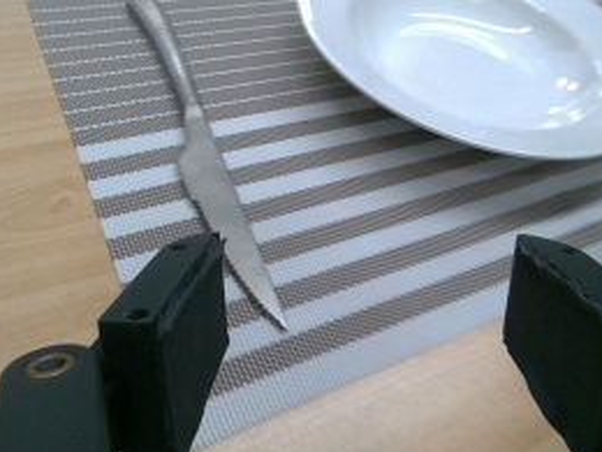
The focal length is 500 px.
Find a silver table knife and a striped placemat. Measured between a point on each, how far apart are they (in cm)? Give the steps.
Silver table knife: pixel (204, 175), depth ≈ 23.1 cm
Striped placemat: pixel (401, 258), depth ≈ 22.6 cm
Offset across the image ≈ 9.8 cm
Depth offset = 23.1 − 22.6 = 0.5 cm
Total distance = √(offset across the image² + depth offset²) = √(9.8² + 0.5²) = 9.8 cm
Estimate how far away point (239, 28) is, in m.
0.30
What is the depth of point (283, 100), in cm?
27.3
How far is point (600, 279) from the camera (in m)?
0.09
